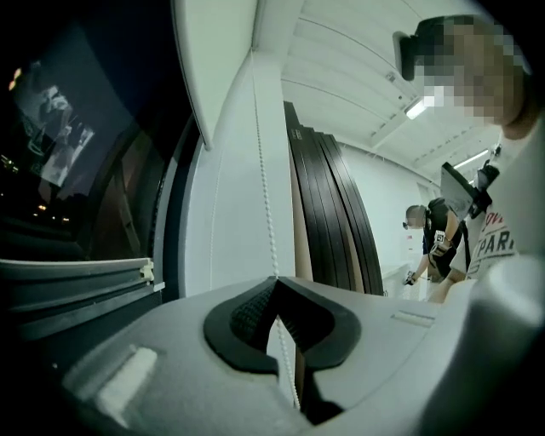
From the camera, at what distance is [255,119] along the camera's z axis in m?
0.357

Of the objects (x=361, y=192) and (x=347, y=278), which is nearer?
(x=347, y=278)

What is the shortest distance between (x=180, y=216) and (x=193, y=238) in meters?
0.054

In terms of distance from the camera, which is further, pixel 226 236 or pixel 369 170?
pixel 369 170

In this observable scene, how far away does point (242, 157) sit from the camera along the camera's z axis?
0.316 m

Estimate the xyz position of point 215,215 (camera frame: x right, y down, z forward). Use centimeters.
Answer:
(-13.2, -0.1, 27.0)

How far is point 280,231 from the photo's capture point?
290mm

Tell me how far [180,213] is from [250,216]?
0.150 meters

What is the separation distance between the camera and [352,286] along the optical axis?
44.4cm

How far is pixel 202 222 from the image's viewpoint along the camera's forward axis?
26.2 centimetres

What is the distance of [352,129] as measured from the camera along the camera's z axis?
175.8cm

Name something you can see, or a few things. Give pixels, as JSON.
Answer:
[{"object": "bead chain", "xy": [266, 197]}, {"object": "blind", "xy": [209, 77]}]

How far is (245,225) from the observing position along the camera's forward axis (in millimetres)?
279

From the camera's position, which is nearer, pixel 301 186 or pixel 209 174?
pixel 209 174

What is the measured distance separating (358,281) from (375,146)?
2579 millimetres

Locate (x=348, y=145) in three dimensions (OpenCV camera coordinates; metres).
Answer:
(1.342, -1.288, 1.972)

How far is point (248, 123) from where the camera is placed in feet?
1.143

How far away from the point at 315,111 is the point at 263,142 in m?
1.872
